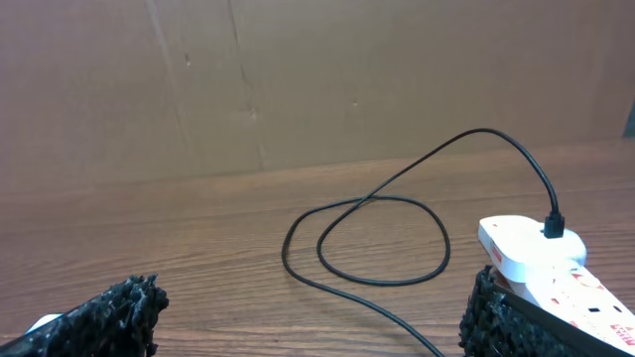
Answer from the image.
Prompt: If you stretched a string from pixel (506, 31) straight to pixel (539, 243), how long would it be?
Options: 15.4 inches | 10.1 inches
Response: 15.4 inches

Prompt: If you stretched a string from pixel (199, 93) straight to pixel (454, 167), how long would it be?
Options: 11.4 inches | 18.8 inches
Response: 18.8 inches

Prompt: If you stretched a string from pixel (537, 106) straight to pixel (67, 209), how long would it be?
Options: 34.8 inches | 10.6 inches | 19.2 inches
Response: 34.8 inches

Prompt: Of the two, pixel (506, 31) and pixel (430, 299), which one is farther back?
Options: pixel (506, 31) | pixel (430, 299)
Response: pixel (506, 31)

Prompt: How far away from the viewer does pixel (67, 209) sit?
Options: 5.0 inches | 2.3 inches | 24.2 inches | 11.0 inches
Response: 24.2 inches

